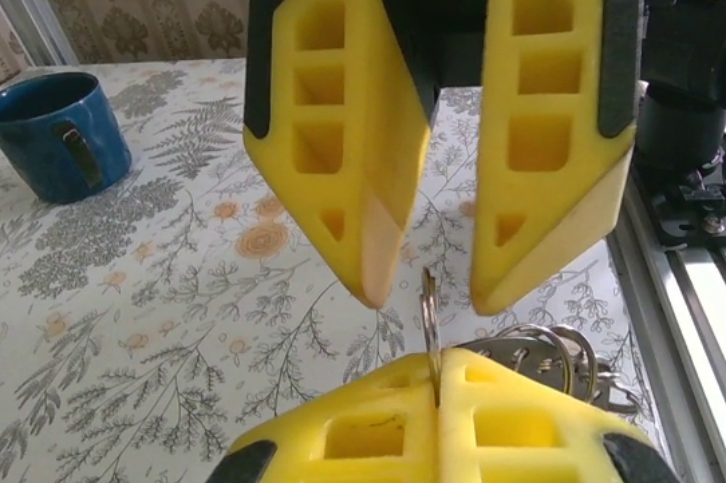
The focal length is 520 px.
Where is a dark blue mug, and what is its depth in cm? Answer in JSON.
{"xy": [59, 137], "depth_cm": 40.5}
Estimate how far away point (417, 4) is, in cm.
13.3
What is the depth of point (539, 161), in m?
0.096
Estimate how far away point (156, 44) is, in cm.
74.4
